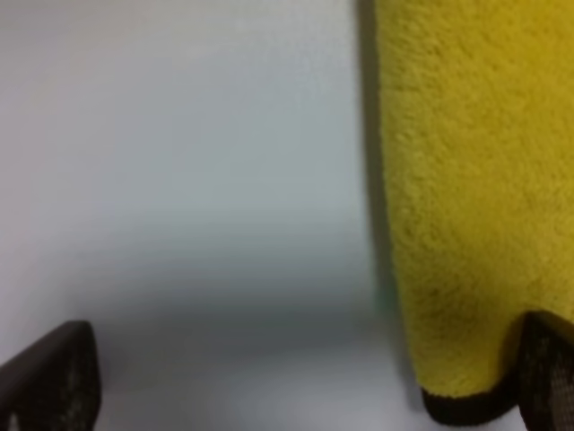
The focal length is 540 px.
The displacement from the fingertips to the yellow cloth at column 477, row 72 in the end-effector frame is 3 centimeters right, 6 centimeters up and 0 centimeters forward.
